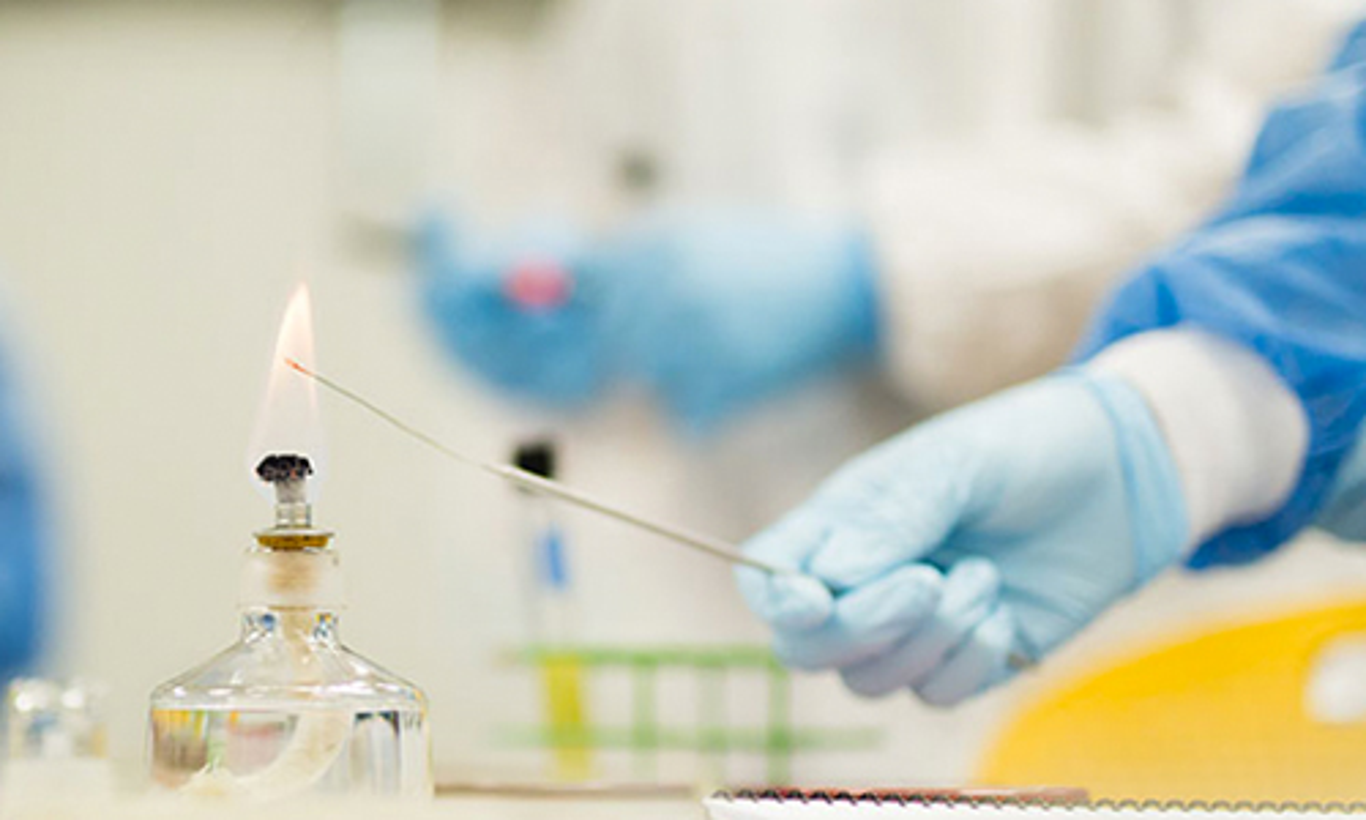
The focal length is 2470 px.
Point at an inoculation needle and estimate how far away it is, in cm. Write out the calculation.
Location: (580, 496)
Edge pixels: (285, 359), (1028, 665)
Span in pixels = sqrt((1028 - 285)^2 + (665 - 359)^2) = 804 px
Actual span ≈ 22.6 cm
Distance = focal length * actual span / span in pixels = 2470 * 22.6 / 804 = 69.4 cm
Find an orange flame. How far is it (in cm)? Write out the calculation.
Location: (290, 394)
Edge pixels: (263, 490), (301, 285)
Span in pixels = sqrt((301 - 263)^2 + (490 - 285)^2) = 208 px
Actual span ≈ 5.2 cm
Distance = focal length * actual span / span in pixels = 2470 * 5.2 / 208 = 61.8 cm
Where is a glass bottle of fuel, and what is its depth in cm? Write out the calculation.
Location: (290, 684)
Edge pixels: (282, 457), (293, 796)
Span in pixels = sqrt((293 - 282)^2 + (796 - 457)^2) = 339 px
Actual span ≈ 8.2 cm
Distance = focal length * actual span / span in pixels = 2470 * 8.2 / 339 = 59.7 cm
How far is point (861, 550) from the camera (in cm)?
80.1
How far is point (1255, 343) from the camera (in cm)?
86.3
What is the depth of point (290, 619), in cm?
61.5
